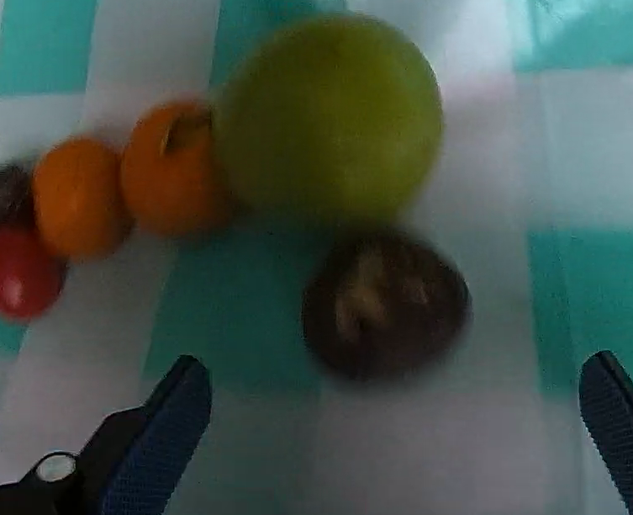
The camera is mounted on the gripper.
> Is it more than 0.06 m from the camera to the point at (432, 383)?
yes
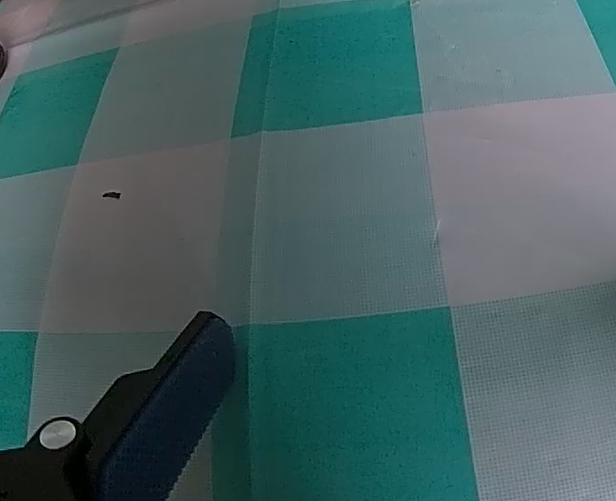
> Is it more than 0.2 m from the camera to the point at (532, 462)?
no
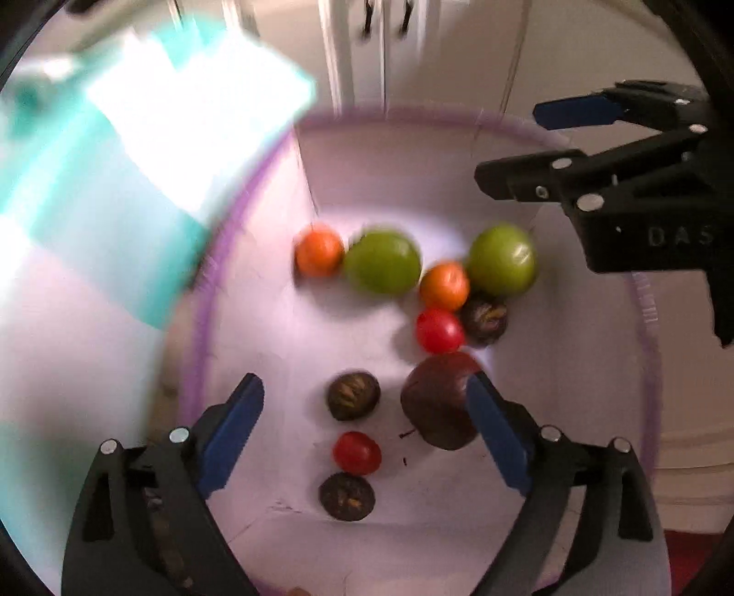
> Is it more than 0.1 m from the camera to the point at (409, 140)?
yes
